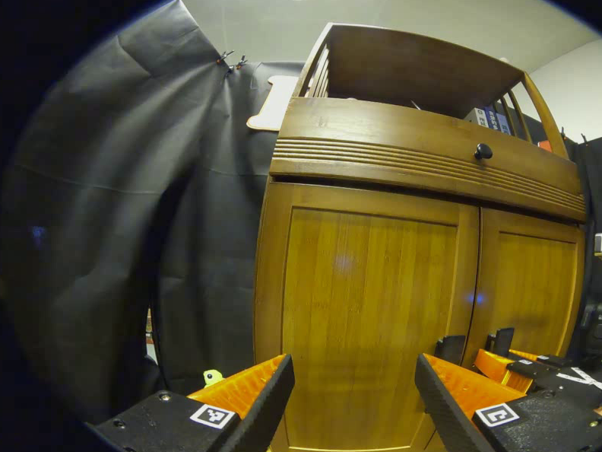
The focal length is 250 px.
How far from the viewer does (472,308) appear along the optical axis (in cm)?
23.6

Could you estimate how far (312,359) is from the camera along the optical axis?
24.7 cm

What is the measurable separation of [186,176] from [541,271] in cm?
84.1

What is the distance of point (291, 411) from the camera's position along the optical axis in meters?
0.239

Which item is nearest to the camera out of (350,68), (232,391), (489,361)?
(232,391)

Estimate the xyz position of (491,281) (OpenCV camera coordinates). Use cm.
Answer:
(24.5, 7.9, 23.7)

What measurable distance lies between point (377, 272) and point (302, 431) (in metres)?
0.293

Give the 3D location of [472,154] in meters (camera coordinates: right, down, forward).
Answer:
(0.232, -0.124, 0.267)

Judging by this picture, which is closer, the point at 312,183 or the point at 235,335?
the point at 312,183

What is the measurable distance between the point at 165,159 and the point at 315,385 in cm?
65.3

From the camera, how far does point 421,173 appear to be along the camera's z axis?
26.6 cm

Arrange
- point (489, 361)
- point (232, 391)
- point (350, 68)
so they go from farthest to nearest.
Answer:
point (350, 68)
point (489, 361)
point (232, 391)

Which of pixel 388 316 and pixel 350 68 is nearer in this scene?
pixel 388 316

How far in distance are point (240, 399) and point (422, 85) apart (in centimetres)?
85.3

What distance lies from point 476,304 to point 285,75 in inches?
39.54

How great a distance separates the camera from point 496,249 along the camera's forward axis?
24.3 cm

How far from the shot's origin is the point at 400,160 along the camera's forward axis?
27.3 cm

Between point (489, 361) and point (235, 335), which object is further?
point (235, 335)

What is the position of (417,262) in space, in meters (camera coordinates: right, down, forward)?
(0.134, 0.047, 0.254)

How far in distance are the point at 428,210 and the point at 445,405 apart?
0.246 m

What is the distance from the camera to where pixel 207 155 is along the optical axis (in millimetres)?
718

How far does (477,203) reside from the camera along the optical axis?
0.259 m

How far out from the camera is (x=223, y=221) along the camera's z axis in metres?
0.702
